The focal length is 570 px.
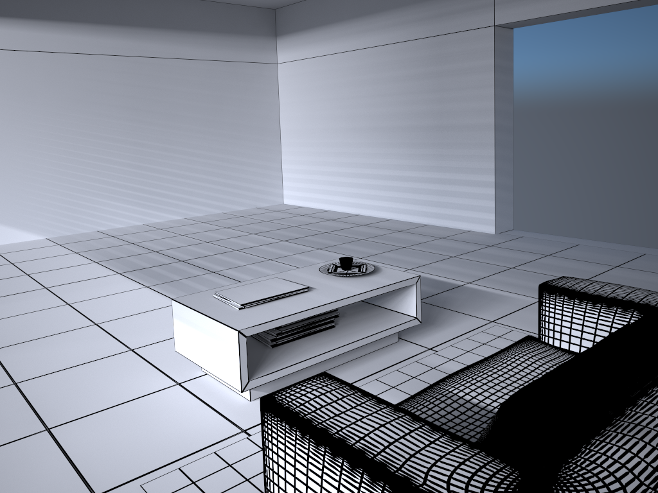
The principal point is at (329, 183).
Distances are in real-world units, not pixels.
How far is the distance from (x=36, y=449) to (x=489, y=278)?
10.8ft

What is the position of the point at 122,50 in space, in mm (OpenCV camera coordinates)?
(-2664, -1719, 7303)

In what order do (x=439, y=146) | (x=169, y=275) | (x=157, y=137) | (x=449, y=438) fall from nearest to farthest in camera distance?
(x=449, y=438)
(x=169, y=275)
(x=439, y=146)
(x=157, y=137)

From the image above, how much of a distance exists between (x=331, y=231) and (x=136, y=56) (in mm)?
3476

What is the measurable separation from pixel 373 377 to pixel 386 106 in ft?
15.8

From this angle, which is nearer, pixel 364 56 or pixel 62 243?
pixel 62 243

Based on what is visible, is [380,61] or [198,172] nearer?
[380,61]

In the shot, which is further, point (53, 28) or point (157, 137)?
point (157, 137)

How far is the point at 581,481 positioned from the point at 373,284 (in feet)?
6.48

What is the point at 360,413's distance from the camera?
1.40m

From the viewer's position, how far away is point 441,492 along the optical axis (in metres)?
1.09

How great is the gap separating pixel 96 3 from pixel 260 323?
19.6ft

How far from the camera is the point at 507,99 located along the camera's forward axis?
20.2 ft

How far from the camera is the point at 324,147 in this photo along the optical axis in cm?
820

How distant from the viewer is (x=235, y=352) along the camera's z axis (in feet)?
8.10

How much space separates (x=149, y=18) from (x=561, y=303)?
6.71m

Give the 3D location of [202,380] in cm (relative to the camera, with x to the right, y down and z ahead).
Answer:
(-64, 99, 285)

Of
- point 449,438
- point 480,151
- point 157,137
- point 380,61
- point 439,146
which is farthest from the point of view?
point 157,137

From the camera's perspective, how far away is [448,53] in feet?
21.0

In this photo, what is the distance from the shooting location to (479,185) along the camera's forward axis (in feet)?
20.5

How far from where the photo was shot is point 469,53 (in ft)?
20.3

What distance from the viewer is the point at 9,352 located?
3303 mm

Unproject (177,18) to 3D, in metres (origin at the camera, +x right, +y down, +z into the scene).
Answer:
(-2.08, -2.26, 7.77)
